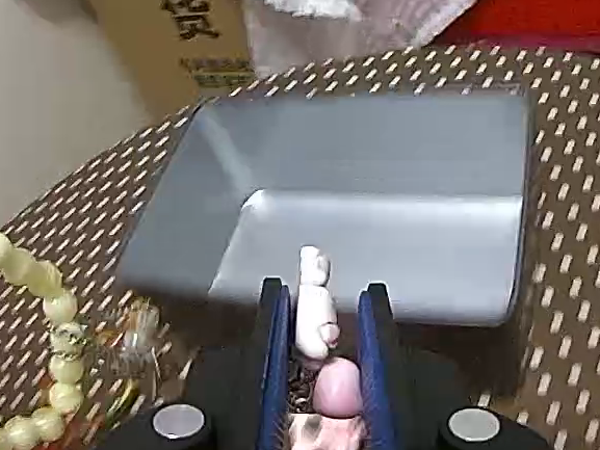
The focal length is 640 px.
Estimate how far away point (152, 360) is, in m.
0.271
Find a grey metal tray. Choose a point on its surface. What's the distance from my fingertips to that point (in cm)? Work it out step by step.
Where the fingertips would meet: at (326, 321), depth ≈ 12.9 cm
Grey metal tray: at (405, 189), depth ≈ 28.3 cm
Forward = object depth - fingertip depth = 28.3 - 12.9 = 15.4 cm
Right of the fingertips ≈ 3.6 cm
Down from the fingertips ≈ -1.6 cm
Total distance = √(forward² + right² + down²) = √(15.4² + 3.6² + (-1.6)²) = 15.9 cm
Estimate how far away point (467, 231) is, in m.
0.271
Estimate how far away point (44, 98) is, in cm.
106.2
